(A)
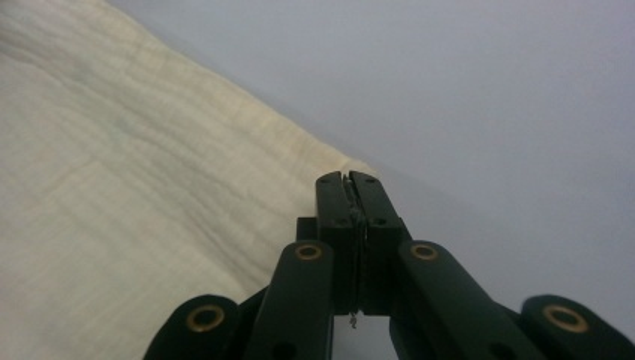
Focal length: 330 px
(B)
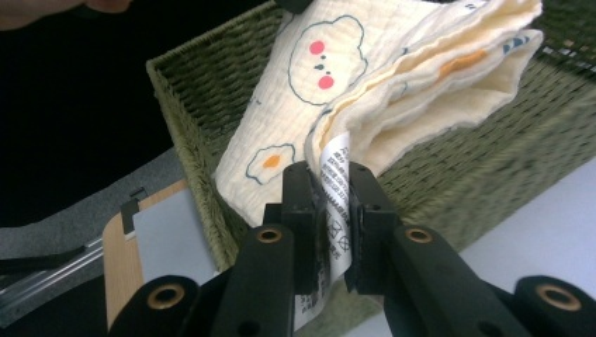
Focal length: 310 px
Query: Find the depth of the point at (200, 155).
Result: The depth is 249 mm.
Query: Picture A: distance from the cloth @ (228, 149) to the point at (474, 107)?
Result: 131 mm or so.
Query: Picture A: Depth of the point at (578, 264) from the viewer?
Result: It's roughly 132 mm from the lens.
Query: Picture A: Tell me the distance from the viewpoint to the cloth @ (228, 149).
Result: 169 mm.
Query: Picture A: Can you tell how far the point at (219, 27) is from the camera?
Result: It's 225 mm away.
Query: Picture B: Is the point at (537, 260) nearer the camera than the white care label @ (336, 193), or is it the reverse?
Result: the white care label @ (336, 193)
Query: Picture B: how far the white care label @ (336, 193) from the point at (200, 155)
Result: My estimate is 187 mm.
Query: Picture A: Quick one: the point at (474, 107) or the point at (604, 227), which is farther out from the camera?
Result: That would be the point at (474, 107).
